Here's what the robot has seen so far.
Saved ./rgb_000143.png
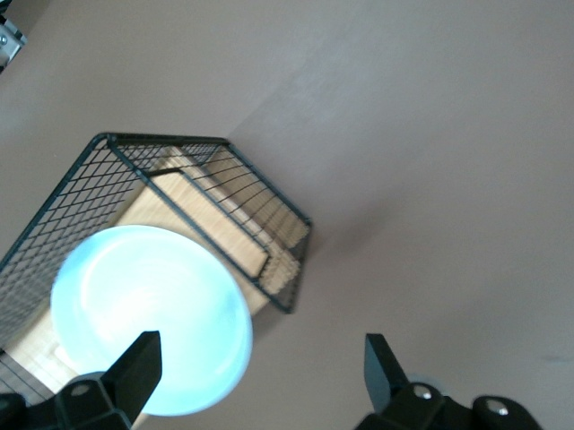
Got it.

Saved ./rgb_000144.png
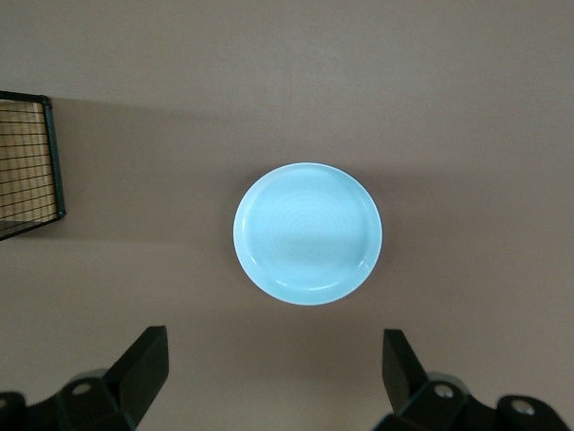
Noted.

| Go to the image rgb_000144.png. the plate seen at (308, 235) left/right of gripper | right |
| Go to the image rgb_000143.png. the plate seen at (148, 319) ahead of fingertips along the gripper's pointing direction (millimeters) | 136 |
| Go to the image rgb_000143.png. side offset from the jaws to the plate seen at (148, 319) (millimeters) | left 112 |
